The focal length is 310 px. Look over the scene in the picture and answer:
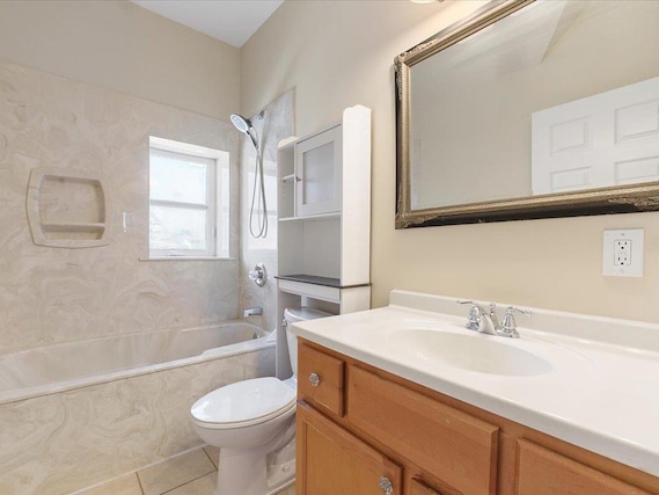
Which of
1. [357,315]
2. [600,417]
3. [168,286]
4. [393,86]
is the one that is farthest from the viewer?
[168,286]

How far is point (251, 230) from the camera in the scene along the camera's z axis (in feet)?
8.10

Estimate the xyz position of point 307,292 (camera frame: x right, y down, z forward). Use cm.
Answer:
(-11, 22, 150)

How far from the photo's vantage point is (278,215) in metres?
1.78

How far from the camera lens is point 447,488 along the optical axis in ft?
2.05

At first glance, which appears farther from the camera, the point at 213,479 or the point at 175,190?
the point at 175,190

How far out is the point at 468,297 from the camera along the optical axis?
1112mm

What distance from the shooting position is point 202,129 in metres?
2.47

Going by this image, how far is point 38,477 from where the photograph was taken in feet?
4.30

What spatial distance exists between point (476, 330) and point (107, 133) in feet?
8.11

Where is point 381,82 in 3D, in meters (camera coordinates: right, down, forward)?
(0.24, -0.75, 1.41)

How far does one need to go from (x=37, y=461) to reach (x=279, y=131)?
6.94 feet

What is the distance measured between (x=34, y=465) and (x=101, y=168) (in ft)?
5.44

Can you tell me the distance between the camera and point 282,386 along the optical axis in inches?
59.0

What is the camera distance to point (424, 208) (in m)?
1.25

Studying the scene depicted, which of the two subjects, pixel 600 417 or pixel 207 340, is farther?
pixel 207 340

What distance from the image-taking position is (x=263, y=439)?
132 cm

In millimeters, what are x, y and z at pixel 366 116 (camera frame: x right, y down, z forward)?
(171, -608, 1437)

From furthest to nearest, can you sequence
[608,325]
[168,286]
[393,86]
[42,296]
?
[168,286] > [42,296] > [393,86] > [608,325]

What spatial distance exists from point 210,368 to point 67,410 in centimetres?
63

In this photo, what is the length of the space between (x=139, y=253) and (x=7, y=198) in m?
0.74

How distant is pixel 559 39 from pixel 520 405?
1019mm
